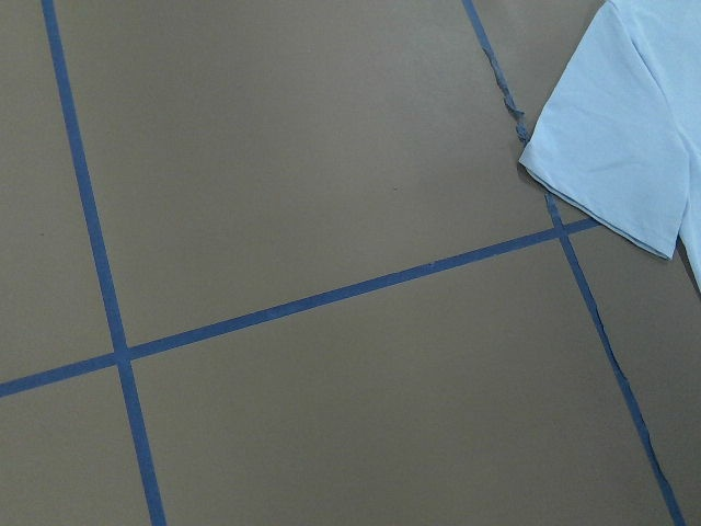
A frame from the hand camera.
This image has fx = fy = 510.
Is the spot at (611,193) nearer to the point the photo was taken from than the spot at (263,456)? no
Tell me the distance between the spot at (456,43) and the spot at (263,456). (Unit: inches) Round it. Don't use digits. seventeen inches
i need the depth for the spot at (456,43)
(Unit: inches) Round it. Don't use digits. twenty inches
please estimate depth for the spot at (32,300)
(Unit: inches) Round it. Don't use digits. sixteen inches
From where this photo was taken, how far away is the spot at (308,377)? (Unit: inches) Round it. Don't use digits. sixteen inches
